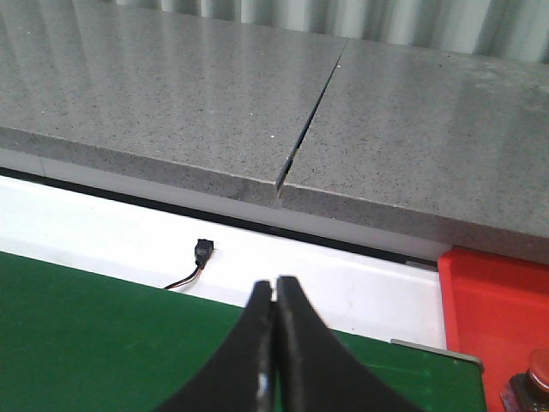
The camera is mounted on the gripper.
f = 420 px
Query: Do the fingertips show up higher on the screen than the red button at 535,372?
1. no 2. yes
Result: 2.
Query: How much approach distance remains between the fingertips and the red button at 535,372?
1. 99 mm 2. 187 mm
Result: 2.
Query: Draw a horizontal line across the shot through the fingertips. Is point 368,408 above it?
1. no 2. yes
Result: 1.
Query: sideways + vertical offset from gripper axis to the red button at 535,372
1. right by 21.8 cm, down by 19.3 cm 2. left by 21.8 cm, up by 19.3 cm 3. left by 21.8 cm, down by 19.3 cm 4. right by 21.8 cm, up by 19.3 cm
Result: 1.
